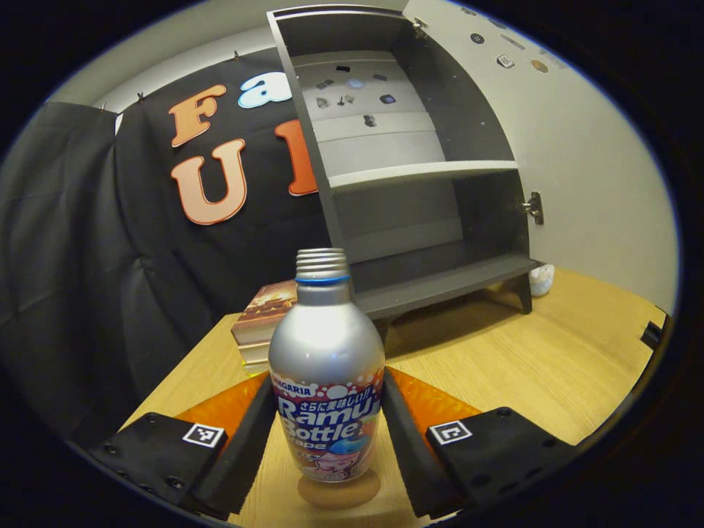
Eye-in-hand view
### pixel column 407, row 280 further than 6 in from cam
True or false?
true

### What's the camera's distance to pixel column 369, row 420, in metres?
around 0.106 m

